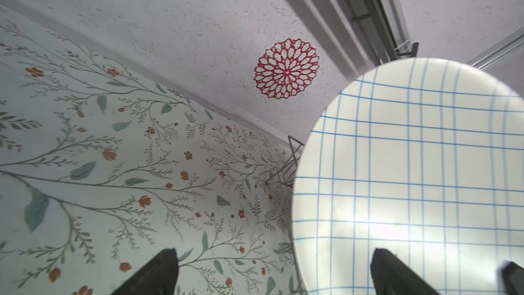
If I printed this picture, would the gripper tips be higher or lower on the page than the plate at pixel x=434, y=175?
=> The gripper tips are lower in the picture.
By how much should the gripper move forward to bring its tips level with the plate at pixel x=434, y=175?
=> 0.084 m ahead.
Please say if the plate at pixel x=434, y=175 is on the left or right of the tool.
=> right
